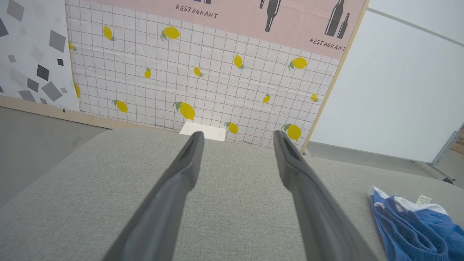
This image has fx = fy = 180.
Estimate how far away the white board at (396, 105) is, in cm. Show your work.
Physical span: about 80.2 cm
Endpoints: (378, 153), (425, 32)
Span in pixels = sqrt((425 - 378)^2 + (153 - 32)^2) = 130 px
Depth = focal length * physical span / span in pixels = 180 * 80.2 / 130 = 111.0 cm
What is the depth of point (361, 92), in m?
1.083
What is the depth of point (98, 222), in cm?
22.2
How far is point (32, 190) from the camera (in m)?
0.241
